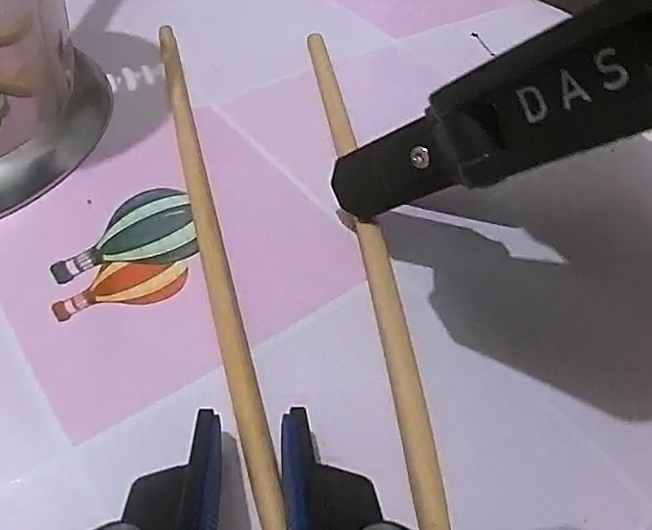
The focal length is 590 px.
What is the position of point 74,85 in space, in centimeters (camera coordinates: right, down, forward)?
(-8.4, -6.2, 18.2)

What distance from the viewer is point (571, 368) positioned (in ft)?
0.483

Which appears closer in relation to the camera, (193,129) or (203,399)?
(203,399)

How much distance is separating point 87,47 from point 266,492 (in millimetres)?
198

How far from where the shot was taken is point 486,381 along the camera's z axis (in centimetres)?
14.3

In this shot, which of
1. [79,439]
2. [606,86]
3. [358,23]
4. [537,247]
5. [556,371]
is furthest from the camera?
[358,23]

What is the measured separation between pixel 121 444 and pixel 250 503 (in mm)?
32

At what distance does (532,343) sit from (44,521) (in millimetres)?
127

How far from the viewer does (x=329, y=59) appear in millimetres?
234

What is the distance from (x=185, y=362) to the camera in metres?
0.137

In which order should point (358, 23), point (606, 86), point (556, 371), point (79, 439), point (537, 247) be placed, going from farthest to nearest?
point (358, 23), point (537, 247), point (556, 371), point (79, 439), point (606, 86)

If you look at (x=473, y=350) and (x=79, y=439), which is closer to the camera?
(x=79, y=439)

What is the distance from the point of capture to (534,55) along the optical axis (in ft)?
0.243

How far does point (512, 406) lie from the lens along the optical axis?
13.9 cm

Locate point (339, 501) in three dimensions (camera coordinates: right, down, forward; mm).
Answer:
(3, 37, 87)

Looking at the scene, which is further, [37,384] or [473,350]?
[473,350]

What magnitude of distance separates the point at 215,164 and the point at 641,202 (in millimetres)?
154

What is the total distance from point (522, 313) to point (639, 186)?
9.1 cm

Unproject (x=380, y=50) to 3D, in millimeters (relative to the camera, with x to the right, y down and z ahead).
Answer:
(25, -93, 245)

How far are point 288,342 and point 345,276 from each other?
27 millimetres

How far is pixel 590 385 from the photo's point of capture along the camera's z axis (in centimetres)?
14.5

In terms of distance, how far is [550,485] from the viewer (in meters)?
0.126

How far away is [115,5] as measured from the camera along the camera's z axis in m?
0.253
